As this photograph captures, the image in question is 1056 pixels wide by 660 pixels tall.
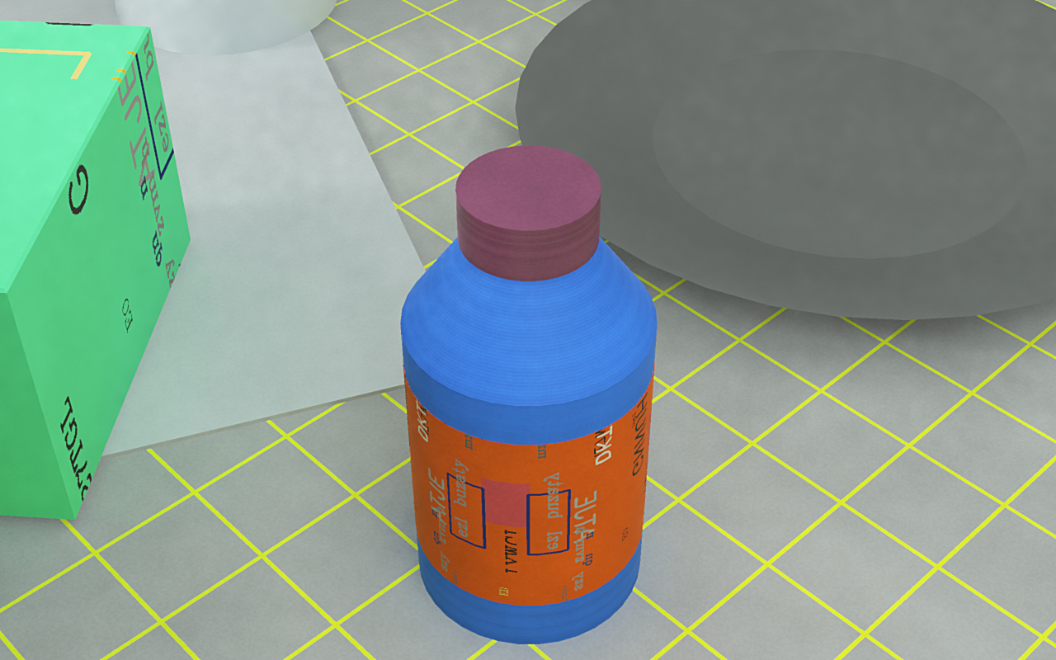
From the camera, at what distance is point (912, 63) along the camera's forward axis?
55.7 centimetres

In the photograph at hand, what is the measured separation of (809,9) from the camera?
575 millimetres

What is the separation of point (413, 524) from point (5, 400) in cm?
10.7

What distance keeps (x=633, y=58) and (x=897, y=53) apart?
101mm

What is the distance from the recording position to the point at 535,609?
35.4 cm

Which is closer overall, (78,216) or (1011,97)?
(78,216)

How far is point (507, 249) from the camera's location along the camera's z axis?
11.83 inches

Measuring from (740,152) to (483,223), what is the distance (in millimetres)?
233

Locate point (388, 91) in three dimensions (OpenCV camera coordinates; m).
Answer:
(-0.051, -0.088, 0.551)

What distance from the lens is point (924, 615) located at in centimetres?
36.9

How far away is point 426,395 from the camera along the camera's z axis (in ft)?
1.06

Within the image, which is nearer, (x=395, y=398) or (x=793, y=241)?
(x=395, y=398)

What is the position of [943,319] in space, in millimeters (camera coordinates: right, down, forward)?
(126, -3, 453)

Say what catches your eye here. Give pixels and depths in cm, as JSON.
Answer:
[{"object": "bottle", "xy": [529, 404], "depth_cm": 31.0}]

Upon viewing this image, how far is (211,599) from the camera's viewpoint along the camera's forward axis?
1.225 feet

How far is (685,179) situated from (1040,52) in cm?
14.9

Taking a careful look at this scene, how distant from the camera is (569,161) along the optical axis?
31.5cm

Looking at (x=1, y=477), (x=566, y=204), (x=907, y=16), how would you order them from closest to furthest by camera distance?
(x=566, y=204) < (x=1, y=477) < (x=907, y=16)
